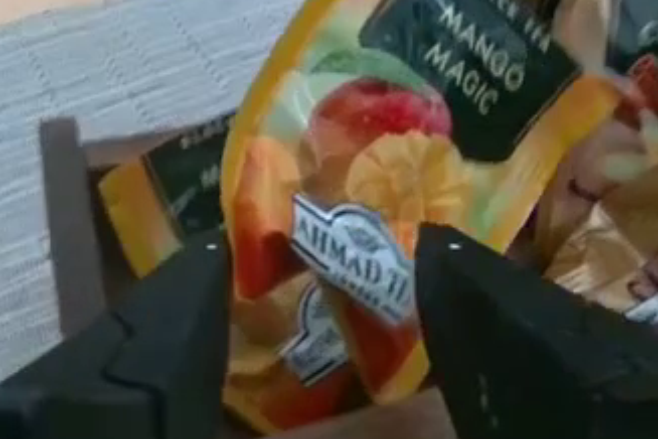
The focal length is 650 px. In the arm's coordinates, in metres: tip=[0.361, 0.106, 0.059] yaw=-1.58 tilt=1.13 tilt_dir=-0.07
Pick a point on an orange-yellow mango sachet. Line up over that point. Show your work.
Orange-yellow mango sachet: pixel (383, 192)
Spot straight below the gripper: (317, 243)
Error right in the picture ≈ 0.009 m
Error up in the picture ≈ 0.003 m
Picture right, in the arm's axes = (cos(yaw), sin(yaw)) = (cos(-1.58), sin(-1.58)) = (-0.009, -1.000)
Picture up, in the arm's axes = (-sin(yaw), cos(yaw)) = (1.000, -0.009)
Move = error right × picture right + error up × picture up = 0.009 × (-0.009, -1.000) + 0.003 × (1.000, -0.009) = (0.003, -0.009) m
New position = tip + move = (0.361, 0.106) + (0.003, -0.009) = (0.364, 0.097) m
Length of the move = √(0.003² + (-0.009)²) = 0.009 m
Already lined up (within 0.02 m)? 0.009 < 0.02, so yes
